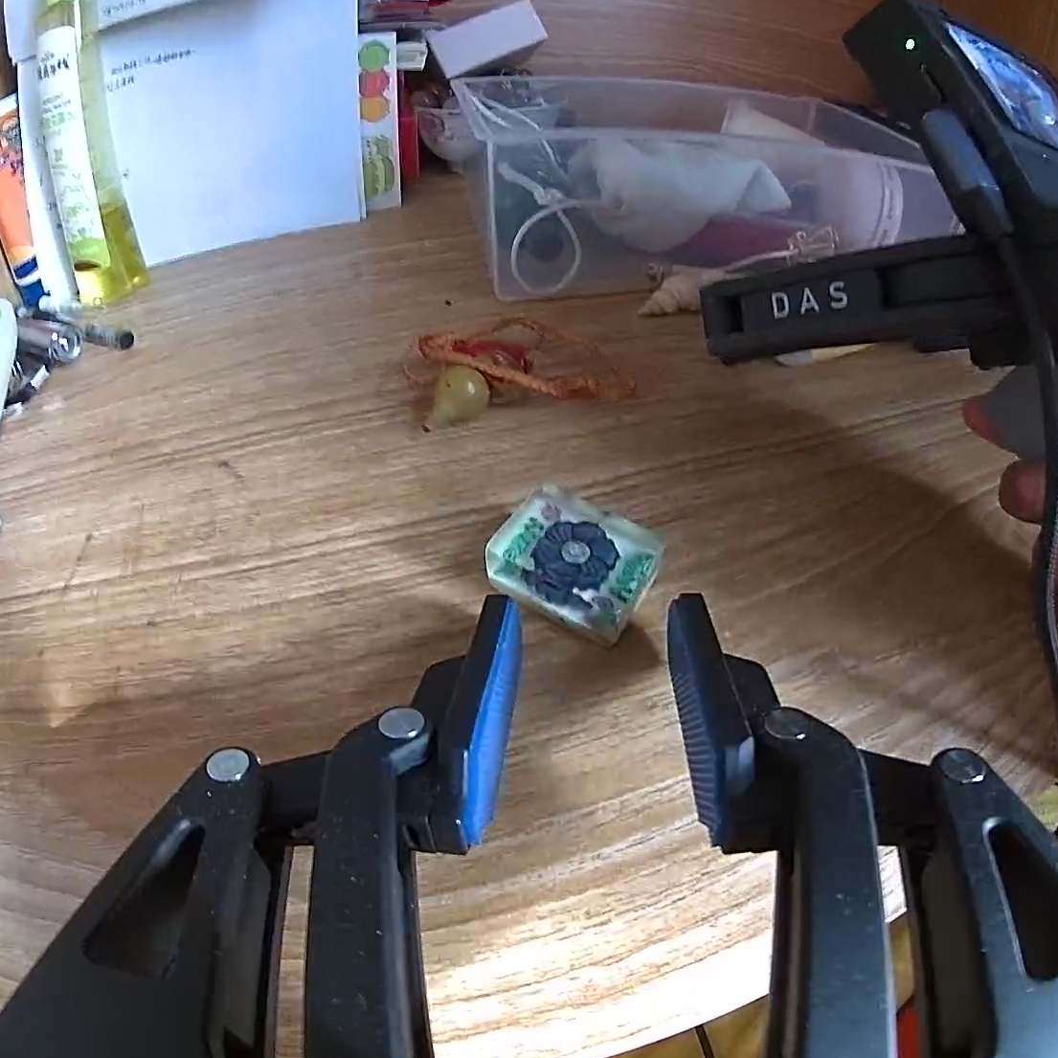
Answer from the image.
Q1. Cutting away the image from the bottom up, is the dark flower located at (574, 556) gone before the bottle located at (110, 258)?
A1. yes

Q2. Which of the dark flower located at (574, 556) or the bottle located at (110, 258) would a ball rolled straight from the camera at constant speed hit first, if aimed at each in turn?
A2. the dark flower

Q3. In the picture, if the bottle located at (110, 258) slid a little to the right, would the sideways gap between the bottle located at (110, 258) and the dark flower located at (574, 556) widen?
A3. no

